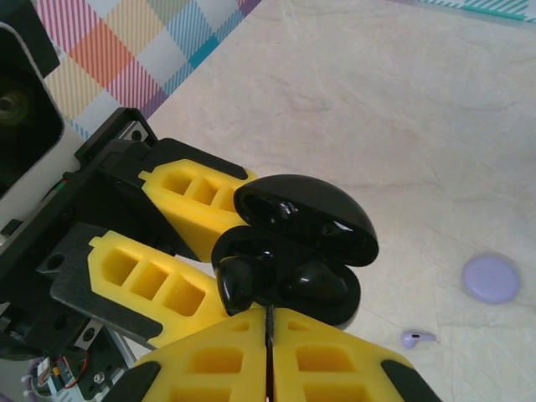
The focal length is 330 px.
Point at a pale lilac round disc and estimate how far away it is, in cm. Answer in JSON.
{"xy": [490, 280], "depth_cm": 33.7}
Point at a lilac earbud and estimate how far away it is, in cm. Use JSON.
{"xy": [410, 337], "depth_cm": 34.5}
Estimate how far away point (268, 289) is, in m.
0.097
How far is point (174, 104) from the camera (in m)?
0.663
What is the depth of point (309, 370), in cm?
7.1
